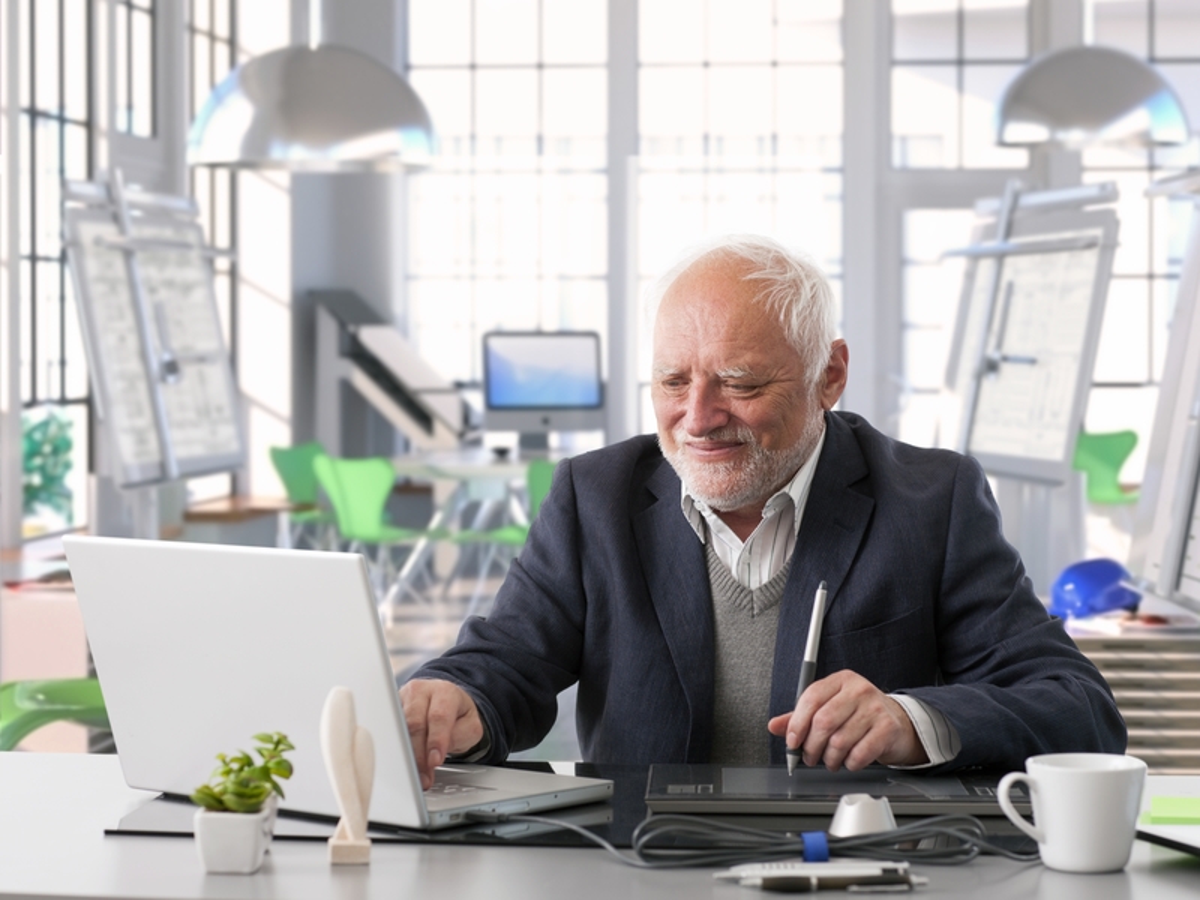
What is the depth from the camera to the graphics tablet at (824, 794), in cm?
150.7
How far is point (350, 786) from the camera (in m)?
1.28
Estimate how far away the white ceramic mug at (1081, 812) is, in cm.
126.7
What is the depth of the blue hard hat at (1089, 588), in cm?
358.4
